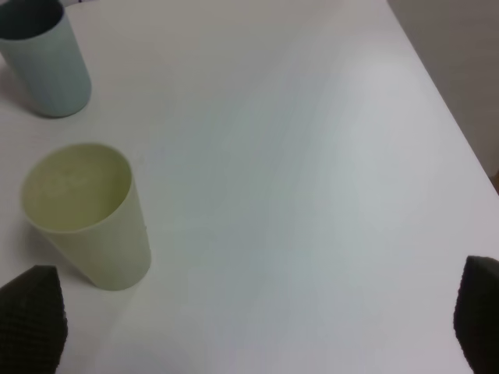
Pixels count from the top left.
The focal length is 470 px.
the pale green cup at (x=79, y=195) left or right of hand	left
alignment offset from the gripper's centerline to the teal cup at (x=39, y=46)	17.9 cm left / 2.6 cm up
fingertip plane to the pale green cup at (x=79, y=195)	23.9 cm
